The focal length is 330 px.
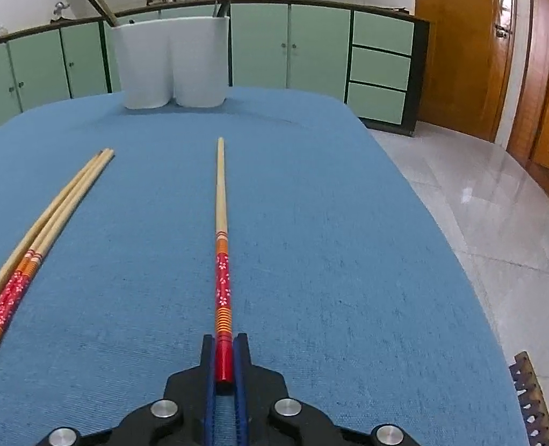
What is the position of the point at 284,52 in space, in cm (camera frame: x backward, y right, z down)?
(-183.7, 9.7, -104.4)

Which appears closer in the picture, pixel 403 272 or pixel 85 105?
pixel 403 272

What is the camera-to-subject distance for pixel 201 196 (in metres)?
0.220

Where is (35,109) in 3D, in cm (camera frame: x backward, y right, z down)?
(-48.1, -44.0, -23.5)

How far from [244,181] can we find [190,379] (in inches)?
6.76

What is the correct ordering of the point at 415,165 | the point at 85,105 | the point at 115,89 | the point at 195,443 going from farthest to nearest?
the point at 115,89 > the point at 415,165 > the point at 85,105 > the point at 195,443

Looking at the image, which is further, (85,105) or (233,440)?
(85,105)

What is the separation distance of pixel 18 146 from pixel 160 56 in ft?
0.712

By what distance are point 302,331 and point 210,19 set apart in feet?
1.195

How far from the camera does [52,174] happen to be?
0.805 feet

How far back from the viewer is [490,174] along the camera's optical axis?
1.713m

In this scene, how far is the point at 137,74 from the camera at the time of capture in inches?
14.86

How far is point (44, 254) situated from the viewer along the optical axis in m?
0.158

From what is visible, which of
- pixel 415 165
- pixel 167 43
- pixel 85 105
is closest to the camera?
pixel 167 43

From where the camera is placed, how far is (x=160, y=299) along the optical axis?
0.144 metres

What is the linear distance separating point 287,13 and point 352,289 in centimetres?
199.9

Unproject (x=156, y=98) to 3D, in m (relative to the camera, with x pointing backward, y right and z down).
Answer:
(-0.403, -0.153, -0.173)

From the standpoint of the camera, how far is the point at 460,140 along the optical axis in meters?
2.165

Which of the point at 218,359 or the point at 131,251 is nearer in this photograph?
the point at 218,359

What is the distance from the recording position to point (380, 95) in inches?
74.23

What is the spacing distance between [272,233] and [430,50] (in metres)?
2.618

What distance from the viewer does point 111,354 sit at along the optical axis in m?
0.116

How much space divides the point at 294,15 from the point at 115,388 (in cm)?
206.2
